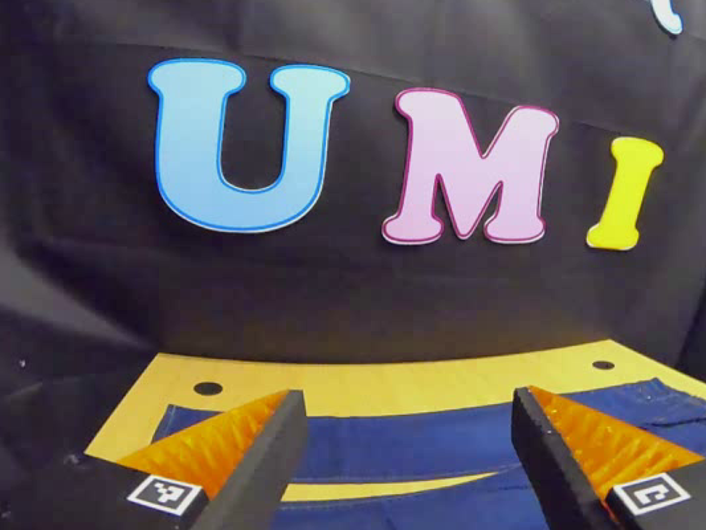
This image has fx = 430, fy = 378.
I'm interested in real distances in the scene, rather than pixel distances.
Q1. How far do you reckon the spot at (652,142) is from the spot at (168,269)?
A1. Roughly 1066 mm.

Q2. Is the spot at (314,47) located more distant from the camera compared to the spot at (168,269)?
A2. No.

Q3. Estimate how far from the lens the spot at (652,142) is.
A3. Roughly 756 mm.

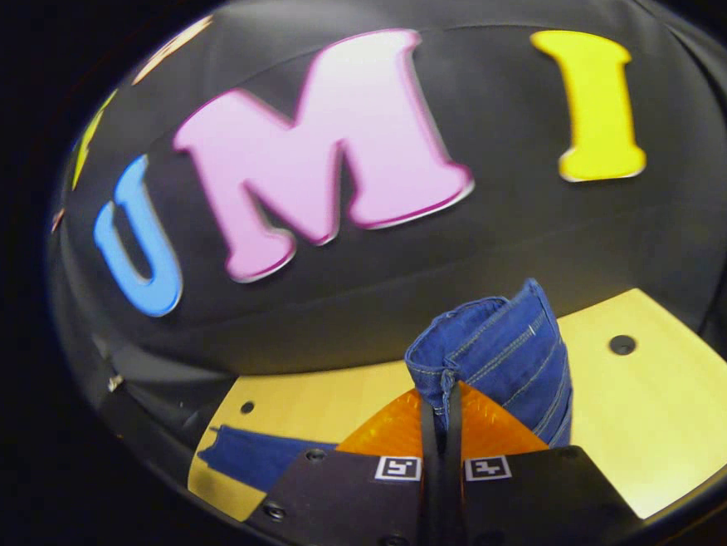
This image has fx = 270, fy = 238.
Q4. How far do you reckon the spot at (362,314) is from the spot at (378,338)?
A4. Roughly 70 mm.

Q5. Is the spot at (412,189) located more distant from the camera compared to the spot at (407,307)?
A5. No.

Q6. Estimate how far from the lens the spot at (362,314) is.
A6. Roughly 471 mm.

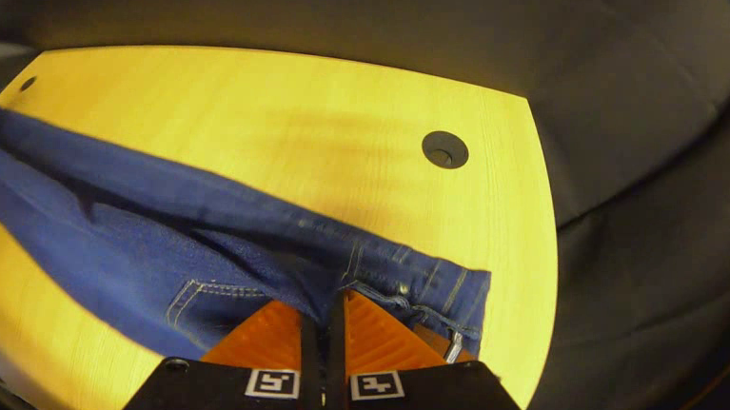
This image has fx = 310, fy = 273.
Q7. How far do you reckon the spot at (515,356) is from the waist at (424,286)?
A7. Roughly 125 mm.

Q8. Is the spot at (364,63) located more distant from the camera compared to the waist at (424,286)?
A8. Yes.

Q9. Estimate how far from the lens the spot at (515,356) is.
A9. Roughly 213 mm.

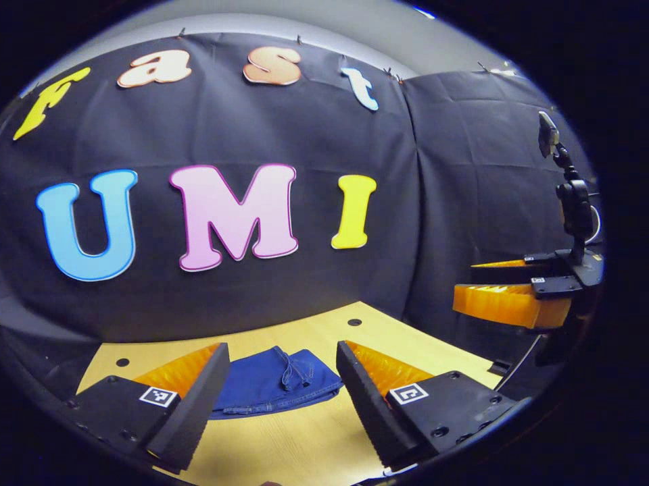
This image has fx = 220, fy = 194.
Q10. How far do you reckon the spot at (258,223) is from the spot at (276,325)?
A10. Roughly 413 mm.

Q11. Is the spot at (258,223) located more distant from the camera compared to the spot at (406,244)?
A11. No.

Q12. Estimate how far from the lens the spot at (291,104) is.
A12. Roughly 526 mm.

